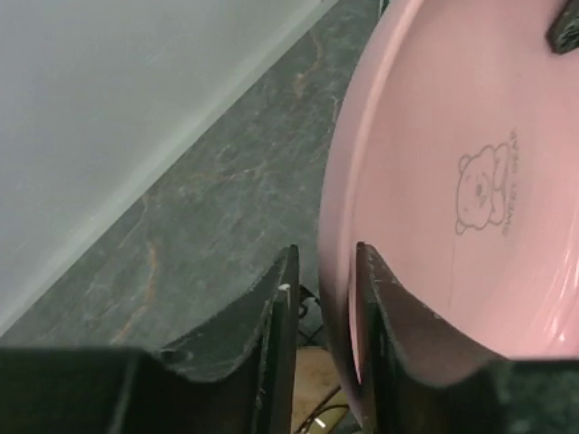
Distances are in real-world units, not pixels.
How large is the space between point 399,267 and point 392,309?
7.2 cm

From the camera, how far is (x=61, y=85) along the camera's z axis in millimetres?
533

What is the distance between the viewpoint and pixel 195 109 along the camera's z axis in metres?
0.670

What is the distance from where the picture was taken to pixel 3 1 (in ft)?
1.481

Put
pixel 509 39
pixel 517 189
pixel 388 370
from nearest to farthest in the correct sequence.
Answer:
1. pixel 388 370
2. pixel 509 39
3. pixel 517 189

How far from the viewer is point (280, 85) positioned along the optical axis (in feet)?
2.169

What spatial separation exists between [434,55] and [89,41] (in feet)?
1.479

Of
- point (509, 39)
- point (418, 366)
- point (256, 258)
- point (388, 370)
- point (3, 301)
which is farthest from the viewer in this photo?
point (3, 301)

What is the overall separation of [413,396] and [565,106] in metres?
0.194

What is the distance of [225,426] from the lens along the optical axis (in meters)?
0.067

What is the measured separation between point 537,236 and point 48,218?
1.823 ft

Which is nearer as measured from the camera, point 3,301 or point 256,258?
point 256,258

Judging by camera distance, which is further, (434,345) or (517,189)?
(517,189)

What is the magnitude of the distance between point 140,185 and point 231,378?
0.623 metres

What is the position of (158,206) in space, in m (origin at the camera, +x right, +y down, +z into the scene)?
(-0.158, -0.013, 0.647)

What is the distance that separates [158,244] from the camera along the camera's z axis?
62.7 cm

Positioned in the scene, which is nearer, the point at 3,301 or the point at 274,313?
the point at 274,313

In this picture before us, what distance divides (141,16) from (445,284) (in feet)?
1.562

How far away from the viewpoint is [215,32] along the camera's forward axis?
2.038 feet

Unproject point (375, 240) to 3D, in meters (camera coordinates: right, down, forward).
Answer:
(0.026, 0.007, 0.157)

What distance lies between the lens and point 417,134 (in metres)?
0.167

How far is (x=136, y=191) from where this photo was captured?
2.179 feet

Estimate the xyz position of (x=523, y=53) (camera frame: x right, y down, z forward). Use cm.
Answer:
(9.2, -6.4, 19.4)
